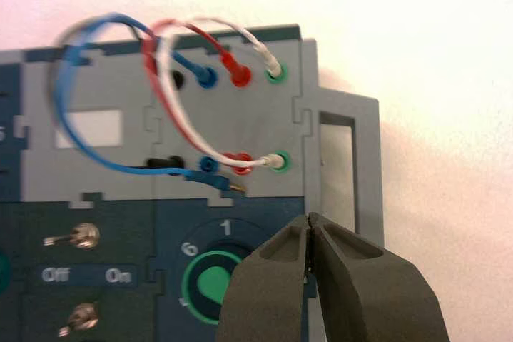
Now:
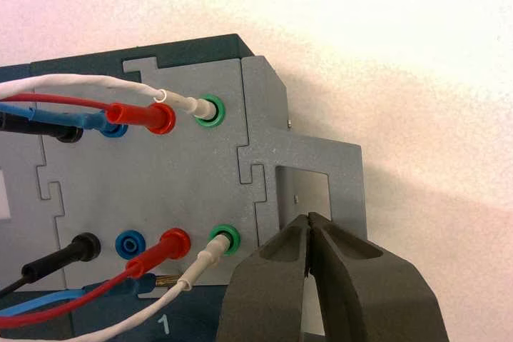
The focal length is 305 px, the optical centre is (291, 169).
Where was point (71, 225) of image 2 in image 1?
[165, 150]
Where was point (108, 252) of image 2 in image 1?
[191, 168]
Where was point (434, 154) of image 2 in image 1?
[420, 128]
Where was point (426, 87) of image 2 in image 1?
[413, 82]
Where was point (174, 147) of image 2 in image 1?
[247, 97]
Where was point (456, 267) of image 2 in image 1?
[436, 211]
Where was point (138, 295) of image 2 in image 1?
[208, 204]
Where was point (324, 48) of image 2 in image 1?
[345, 53]
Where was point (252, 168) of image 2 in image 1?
[303, 112]
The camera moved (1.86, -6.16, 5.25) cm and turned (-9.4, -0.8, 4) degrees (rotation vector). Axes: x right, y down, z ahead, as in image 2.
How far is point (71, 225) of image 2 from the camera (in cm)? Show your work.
Same point in image 1: (165, 150)
Lens distortion: small
Without the rotation = (165, 150) rotated by (9.4, 0.8, -4) degrees = (165, 108)
Parallax in y = 108 - 225 = -117 px
Pixels from centre = 108 - 169 = -61 px
Depth = (focal length × move down - pixels from centre × move ahead) / parallax = (305 × (-6.16) - (-61) × 5.25) / (-117) = (-1878.8 - (-320.25)) / (-117) = -1558.55 / (-117) = 13.3 cm
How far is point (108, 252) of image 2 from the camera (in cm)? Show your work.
Same point in image 1: (191, 168)
Lens distortion: small
Without the rotation = (191, 168) rotated by (9.4, 0.8, -4) degrees = (193, 125)
Parallax in y = 125 - 252 = -127 px
Pixels from centre = 125 - 169 = -44 px
Depth = (focal length × move down - pixels from centre × move ahead) / parallax = (305 × (-6.16) - (-44) × 5.25) / (-127) = (-1878.8 - (-231)) / (-127) = -1647.8 / (-127) = 13.0 cm
